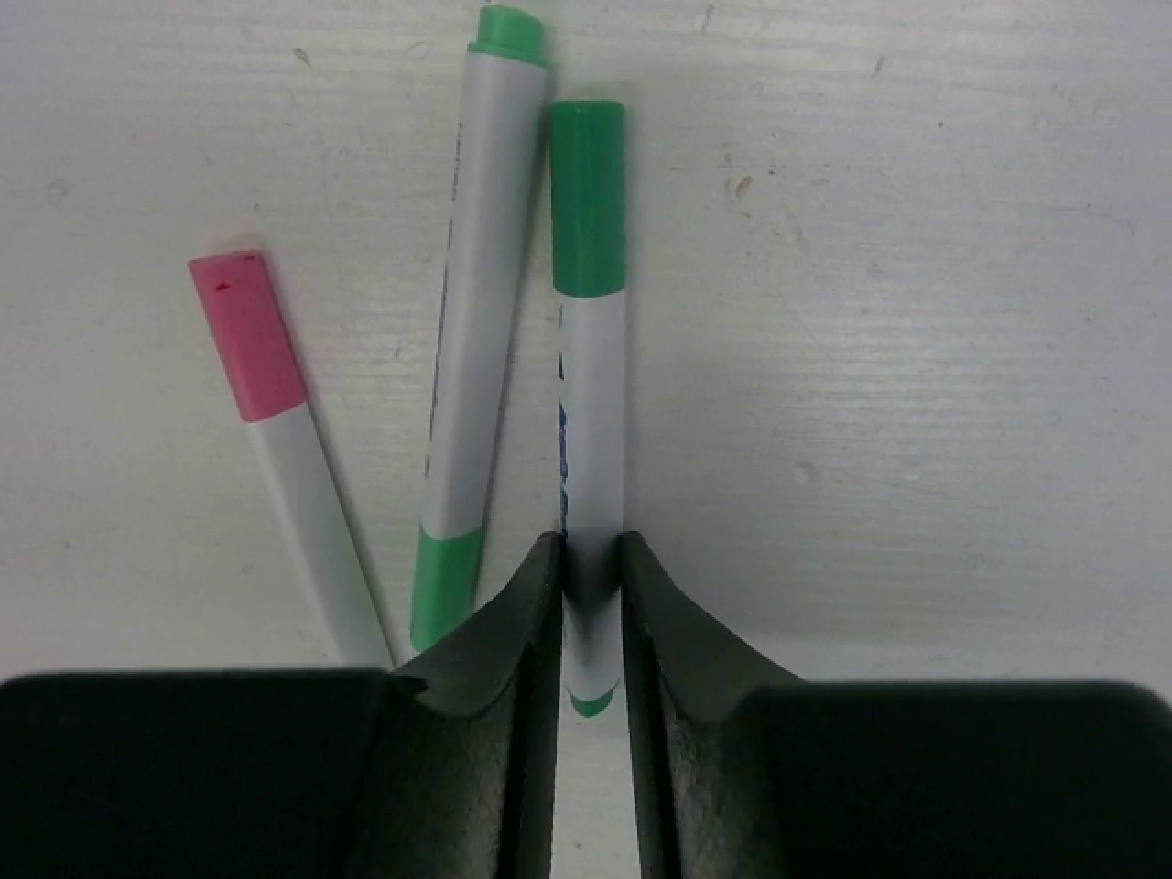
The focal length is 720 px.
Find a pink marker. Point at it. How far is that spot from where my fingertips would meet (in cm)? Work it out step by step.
Where the fingertips would meet: pixel (593, 537), depth ≈ 14.9 cm
Pink marker: pixel (233, 284), depth ≈ 12.8 cm
Ahead = object depth - fingertip depth = 12.8 - 14.9 = -2.1 cm
Right of the fingertips ≈ -6.4 cm
Down from the fingertips ≈ -4.8 cm
Distance = sqrt(ahead^2 + right^2 + down^2) = sqrt((-2.1)^2 + (-6.4)^2 + (-4.8)^2) = 8.3 cm
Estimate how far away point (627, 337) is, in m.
0.13
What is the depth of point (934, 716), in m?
0.03
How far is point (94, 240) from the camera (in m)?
0.13
